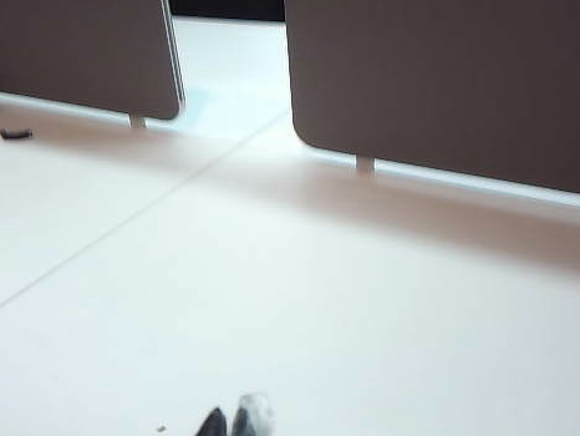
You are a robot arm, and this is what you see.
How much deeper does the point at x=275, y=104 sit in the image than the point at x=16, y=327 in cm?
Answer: 45.4 cm
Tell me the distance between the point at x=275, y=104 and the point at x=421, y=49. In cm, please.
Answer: 40.0 cm
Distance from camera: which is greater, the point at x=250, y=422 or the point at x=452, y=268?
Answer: The point at x=452, y=268
